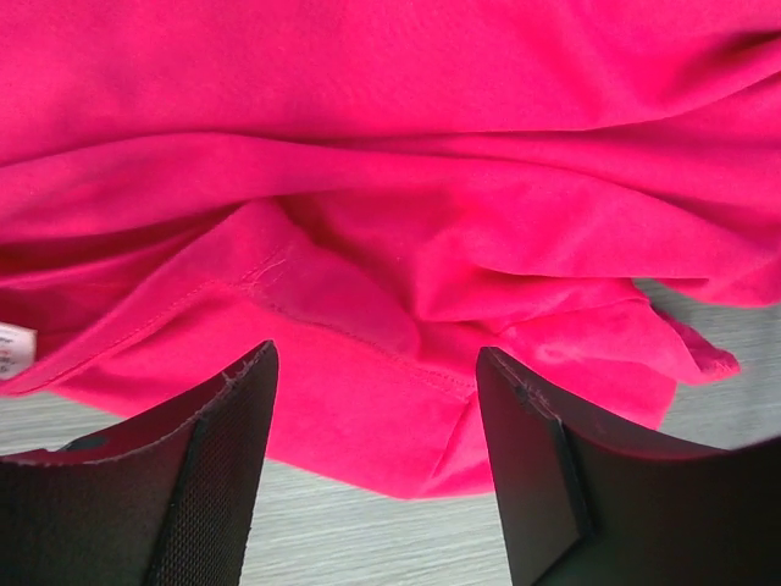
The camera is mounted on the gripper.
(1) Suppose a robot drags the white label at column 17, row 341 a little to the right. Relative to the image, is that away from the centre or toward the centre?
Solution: Toward the centre
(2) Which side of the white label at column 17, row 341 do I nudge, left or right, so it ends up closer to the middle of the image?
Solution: Left
